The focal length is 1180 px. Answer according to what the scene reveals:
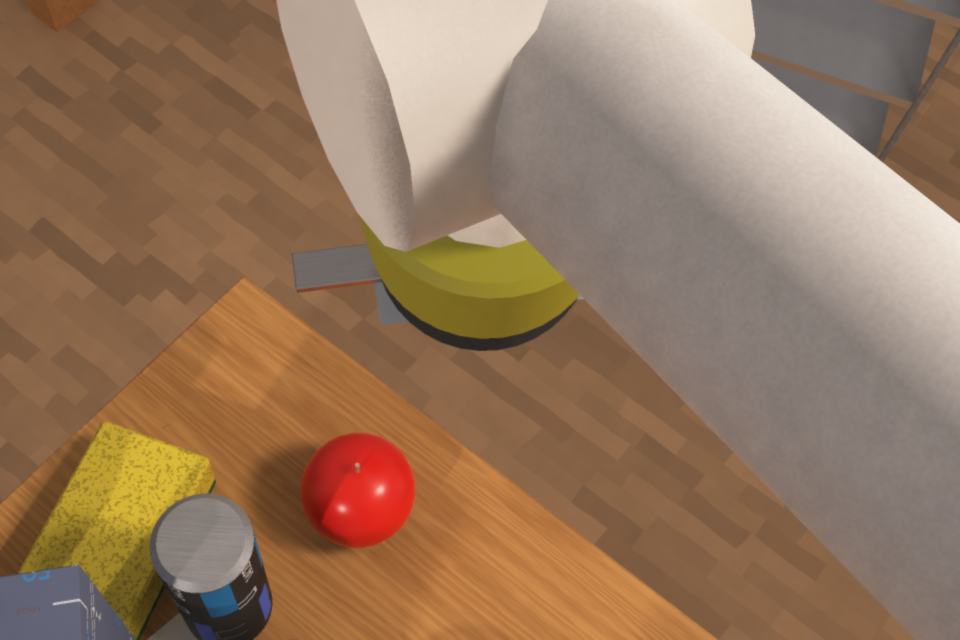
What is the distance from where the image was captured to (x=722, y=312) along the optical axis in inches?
6.45

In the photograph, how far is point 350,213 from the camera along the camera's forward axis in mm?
1809

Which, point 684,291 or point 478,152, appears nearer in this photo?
point 684,291

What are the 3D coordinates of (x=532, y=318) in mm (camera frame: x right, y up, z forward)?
(14, 0, 321)

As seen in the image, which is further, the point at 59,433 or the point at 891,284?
the point at 59,433

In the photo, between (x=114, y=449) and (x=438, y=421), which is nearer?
(x=114, y=449)

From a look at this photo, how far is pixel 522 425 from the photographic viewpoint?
1664 mm

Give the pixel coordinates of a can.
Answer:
[212,567]

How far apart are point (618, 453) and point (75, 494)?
1043 millimetres

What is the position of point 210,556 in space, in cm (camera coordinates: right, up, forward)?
(-13.8, -12.1, 60.3)

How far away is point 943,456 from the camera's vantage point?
0.145 m

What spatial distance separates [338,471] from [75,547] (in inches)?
6.33

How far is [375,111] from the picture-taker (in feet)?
0.627

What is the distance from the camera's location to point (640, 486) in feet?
5.363

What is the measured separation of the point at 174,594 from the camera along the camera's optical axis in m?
0.615

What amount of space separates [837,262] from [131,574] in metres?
0.612

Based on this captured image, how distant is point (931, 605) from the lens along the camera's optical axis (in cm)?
15.0

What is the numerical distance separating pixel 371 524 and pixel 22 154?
133.5 cm
